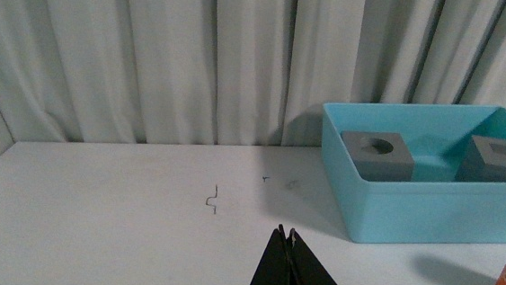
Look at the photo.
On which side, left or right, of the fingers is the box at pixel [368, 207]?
Right.
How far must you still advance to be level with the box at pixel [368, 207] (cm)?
Roughly 25.5 centimeters.
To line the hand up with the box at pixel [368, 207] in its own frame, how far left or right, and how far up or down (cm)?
13.4 centimeters to the right, then 19.1 centimeters down.
